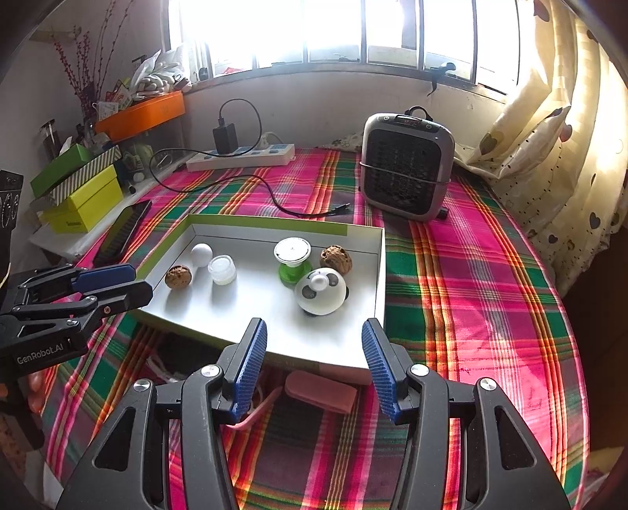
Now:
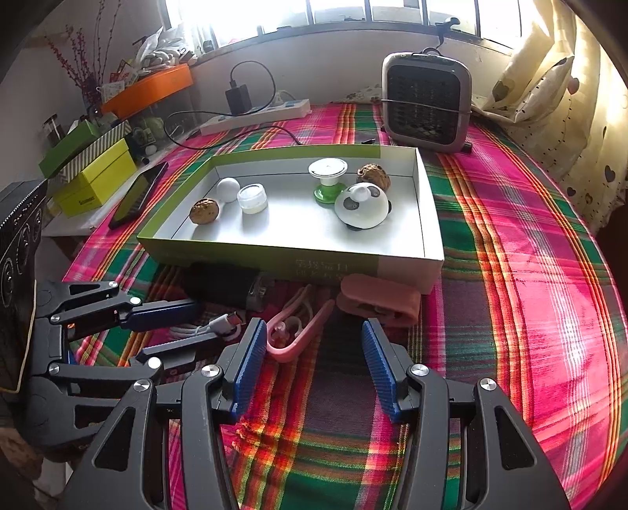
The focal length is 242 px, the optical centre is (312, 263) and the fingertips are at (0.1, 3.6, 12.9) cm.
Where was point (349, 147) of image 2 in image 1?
[319, 222]
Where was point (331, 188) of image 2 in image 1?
[294, 269]
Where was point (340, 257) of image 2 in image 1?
[286, 358]
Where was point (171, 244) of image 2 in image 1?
[145, 314]
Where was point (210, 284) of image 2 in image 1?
[179, 358]
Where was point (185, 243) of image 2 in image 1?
[158, 318]
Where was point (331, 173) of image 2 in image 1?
[294, 258]
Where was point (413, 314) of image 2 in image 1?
[346, 410]
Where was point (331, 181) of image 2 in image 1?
[294, 265]
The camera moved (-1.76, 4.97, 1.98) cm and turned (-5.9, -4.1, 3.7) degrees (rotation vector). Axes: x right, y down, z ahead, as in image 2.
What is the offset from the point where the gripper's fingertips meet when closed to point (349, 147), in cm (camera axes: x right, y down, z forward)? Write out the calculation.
Match in image 1: (319, 222)
Lens distortion: too large to triangulate
Depth by eye ≈ 22.0 cm
Right of the camera ≈ 3.7 cm
Down from the camera ≈ -11.5 cm
Offset = (right, down, depth) - fingertips = (3.7, -11.5, 22.0) - (0.1, 3.6, 12.9) = (3.6, -15.1, 9.1) cm
Between the fingers? no
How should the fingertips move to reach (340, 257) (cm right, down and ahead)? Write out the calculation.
Match in image 1: (286, 358)
Lens distortion: small
Without the rotation = (286, 358) rotated by (5.9, 4.1, -3.7) degrees = (309, 331)
Disparity in y = 331 - 257 = 74 px
Pixels from centre = 331 - 263 = 68 px
Depth = (focal length * move down - pixels from centre * move ahead) / disparity = (242 * 4.97 - 68 * 1.98) / 74 = (1202.74 - 134.64) / 74 = 1068.1 / 74 = 14.4 cm
Right of the camera = (x - centre x) * depth / focal length = (340 - 312) * 14.4 / 242 = 1.7 cm
Down from the camera = (y - centre y) * depth / focal length = (257 - 263) * 14.4 / 242 = -0.4 cm
Offset = (right, down, depth) - fingertips = (1.7, -0.4, 14.4) - (0.1, 3.6, 12.9) = (1.6, -4.0, 1.5) cm
Between the fingers? no
